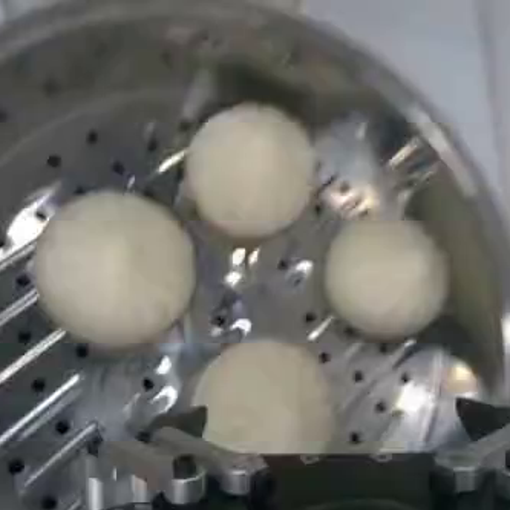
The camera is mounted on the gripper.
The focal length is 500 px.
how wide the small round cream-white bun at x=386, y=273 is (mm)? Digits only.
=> 68
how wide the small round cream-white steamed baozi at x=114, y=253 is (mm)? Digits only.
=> 73
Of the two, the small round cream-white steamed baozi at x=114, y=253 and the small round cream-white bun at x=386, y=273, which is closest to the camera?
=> small round cream-white steamed baozi
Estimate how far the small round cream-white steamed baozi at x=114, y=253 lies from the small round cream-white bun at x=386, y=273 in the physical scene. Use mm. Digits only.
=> 137
